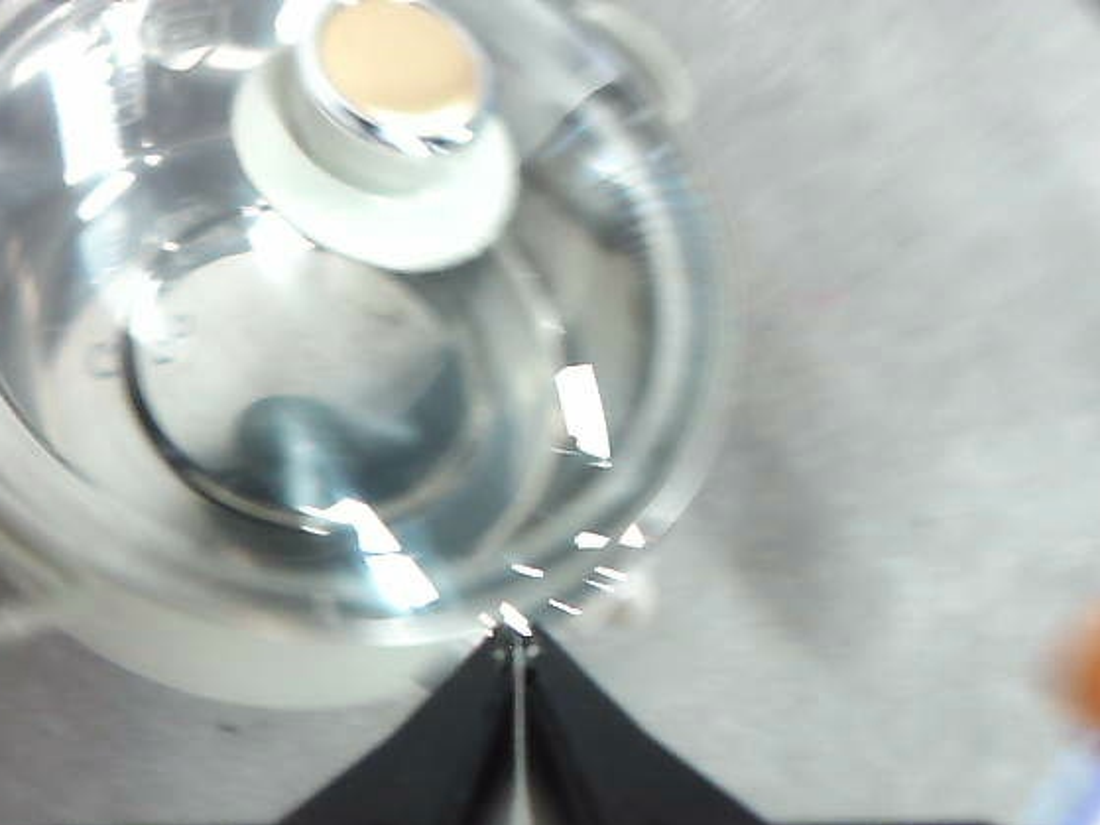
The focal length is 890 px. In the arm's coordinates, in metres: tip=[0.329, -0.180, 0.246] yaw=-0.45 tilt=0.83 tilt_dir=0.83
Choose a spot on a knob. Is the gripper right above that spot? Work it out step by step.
Knob: at (390, 111)
Going straight down, the gripper lands at: (338, 810)
Error right in the picture ≈ -0.020 m, after correcting for the viewing angle (in raw pixels, the point is right of the landing spot)
Error up in the picture ≈ 0.131 m
Picture right, in the arm's axes = (cos(yaw), sin(yaw)) = (cos(-0.45), sin(-0.45)) = (0.900, -0.435)
Picture up, in the arm's axes = (-sin(yaw), cos(yaw)) = (0.435, 0.900)
Move = error right × picture right + error up × picture up = -0.020 × (0.900, -0.435) + 0.131 × (0.435, 0.900) = (0.039, 0.127) m
Target = tip + move = (0.329, -0.180) + (0.039, 0.127) = (0.368, -0.053) m
Length of the move = √(0.039² + 0.127²) = 0.133 m
Lined up (within 0.02 m)? 0.133 ≥ 0.02, so no
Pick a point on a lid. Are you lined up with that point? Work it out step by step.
Lid: at (298, 317)
Going straight down, the gripper lands at: (338, 810)
Error right in the picture ≈ -0.034 m
Error up in the picture ≈ 0.185 m
Picture right, in the arm's axes = (cos(yaw), sin(yaw)) = (cos(-0.45), sin(-0.45)) = (0.900, -0.435)
Picture up, in the arm's axes = (-sin(yaw), cos(yaw)) = (0.435, 0.900)
Move = error right × picture right + error up × picture up = -0.034 × (0.900, -0.435) + 0.185 × (0.435, 0.900) = (0.050, 0.181) m
Target = tip + move = (0.329, -0.180) + (0.050, 0.181) = (0.379, 0.001) m
Length of the move = √(0.050² + 0.181²) = 0.188 m
Lined up (within 0.02 m)? 0.188 ≥ 0.02, so no
